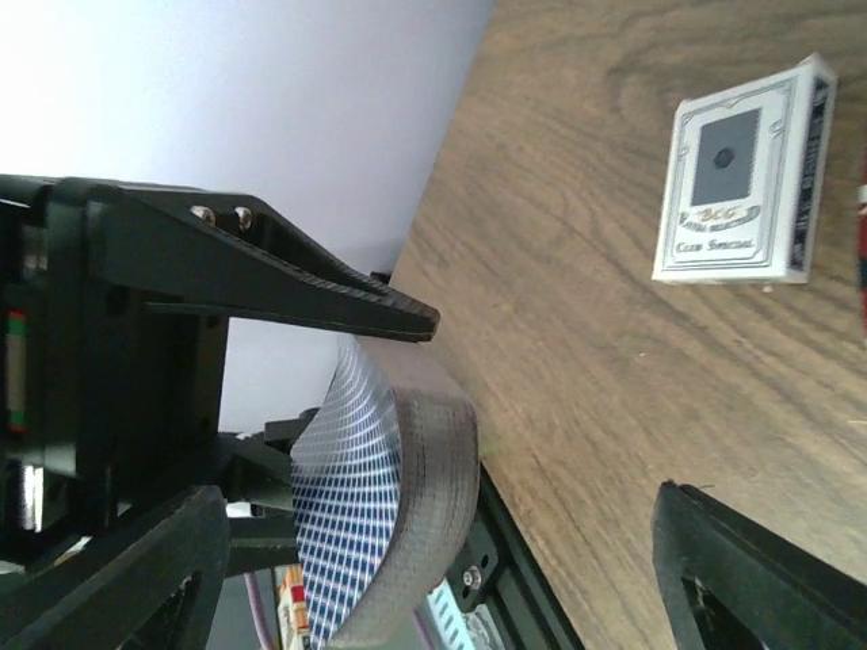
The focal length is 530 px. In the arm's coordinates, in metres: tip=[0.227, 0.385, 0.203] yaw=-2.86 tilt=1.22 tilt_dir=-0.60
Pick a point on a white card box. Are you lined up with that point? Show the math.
White card box: at (748, 152)
Where the gripper would land if lowered straight down: (439, 515)
Error right in the picture ~ -0.007 m (measured parallel to the ground, though from here the point appears right of the landing spot)
Error up in the picture ~ 0.152 m
Picture right, in the arm's axes = (cos(yaw), sin(yaw)) = (cos(-2.86), sin(-2.86)) = (-0.961, -0.278)
Picture up, in the arm's axes = (-sin(yaw), cos(yaw)) = (0.278, -0.961)
Move = error right * picture right + error up * picture up = -0.007 * (-0.961, -0.278) + 0.152 * (0.278, -0.961) = (0.049, -0.144) m
Goal = tip + move = (0.227, 0.385) + (0.049, -0.144) = (0.276, 0.241) m
Distance to move = sqrt(0.049**2 + (-0.144)**2) = 0.152 m
Lined up (within 0.02 m)? 0.152 >= 0.02, so no
